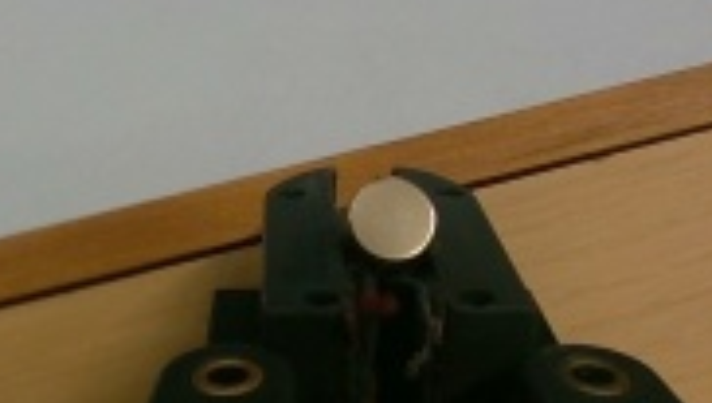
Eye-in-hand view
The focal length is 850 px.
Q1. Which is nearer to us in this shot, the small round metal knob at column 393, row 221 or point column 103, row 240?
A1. small round metal knob at column 393, row 221

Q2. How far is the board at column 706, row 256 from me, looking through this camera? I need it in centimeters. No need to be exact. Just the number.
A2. 12

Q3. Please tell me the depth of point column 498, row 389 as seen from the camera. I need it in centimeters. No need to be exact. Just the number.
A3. 8

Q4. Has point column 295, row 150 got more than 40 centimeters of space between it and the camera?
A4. Nope.

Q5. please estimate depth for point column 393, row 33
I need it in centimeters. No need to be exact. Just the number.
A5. 26

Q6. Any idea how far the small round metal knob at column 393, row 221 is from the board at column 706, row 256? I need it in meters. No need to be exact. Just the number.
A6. 0.05

